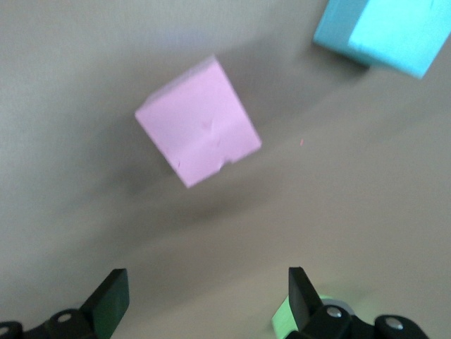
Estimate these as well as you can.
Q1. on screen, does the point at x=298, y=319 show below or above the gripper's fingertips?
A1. Below.

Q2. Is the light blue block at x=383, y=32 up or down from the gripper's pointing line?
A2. Up.

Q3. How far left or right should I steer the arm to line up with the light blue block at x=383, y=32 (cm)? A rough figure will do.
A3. Right: 10cm.

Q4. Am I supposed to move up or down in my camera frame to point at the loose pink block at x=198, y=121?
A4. Up.

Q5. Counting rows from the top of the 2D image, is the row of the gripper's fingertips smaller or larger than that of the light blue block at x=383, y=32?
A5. Larger.

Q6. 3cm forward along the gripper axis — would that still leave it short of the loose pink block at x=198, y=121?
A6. Nope.

